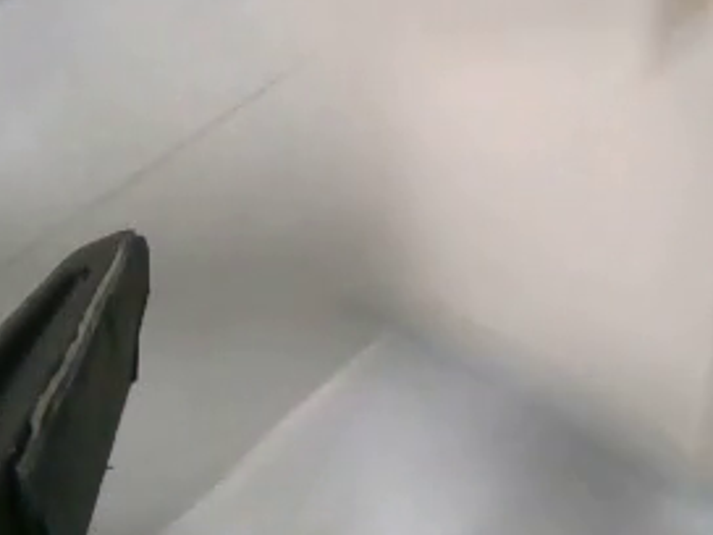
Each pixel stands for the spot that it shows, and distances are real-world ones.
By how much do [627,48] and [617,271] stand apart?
19.4 centimetres

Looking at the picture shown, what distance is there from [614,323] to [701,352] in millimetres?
77

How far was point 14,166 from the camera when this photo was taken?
2.209ft

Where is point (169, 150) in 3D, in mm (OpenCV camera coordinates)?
(-159, -100, 755)

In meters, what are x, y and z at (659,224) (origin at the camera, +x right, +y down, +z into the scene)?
(0.206, -0.029, 0.570)

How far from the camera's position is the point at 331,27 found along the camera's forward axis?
2.326 feet

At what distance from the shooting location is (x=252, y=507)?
37.31 inches

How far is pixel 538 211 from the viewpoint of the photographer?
0.659 m

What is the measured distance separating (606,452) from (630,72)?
51.0 cm

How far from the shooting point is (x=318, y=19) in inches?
28.22

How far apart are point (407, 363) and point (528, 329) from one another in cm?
26.5

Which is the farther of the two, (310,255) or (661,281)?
(310,255)

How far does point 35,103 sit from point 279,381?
1.396 ft

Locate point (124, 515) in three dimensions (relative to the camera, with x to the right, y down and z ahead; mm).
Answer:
(-240, 259, 910)

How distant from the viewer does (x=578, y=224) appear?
0.635 meters

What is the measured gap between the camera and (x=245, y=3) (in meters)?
0.722

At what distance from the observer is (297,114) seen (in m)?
0.807

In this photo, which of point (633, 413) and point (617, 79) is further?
point (633, 413)

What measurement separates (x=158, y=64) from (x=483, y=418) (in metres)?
0.512

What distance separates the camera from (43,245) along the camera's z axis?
0.716m
